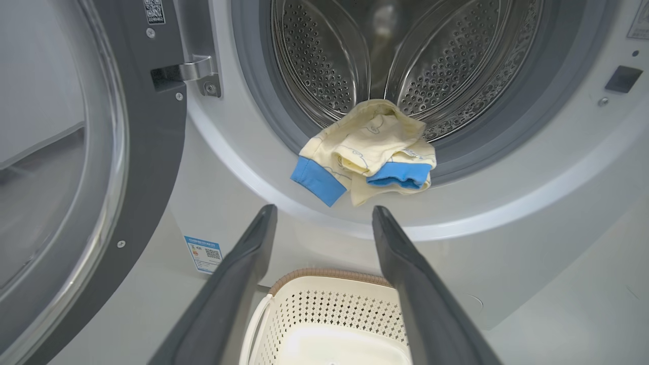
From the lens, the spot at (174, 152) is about 24 centimeters away.
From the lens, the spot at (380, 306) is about 41 centimeters away.
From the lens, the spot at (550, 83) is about 22 centimeters away.
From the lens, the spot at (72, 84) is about 15 centimeters away.
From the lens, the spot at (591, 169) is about 24 centimeters away.
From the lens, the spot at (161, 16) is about 19 centimeters away.
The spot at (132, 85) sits 18 centimeters from the camera.
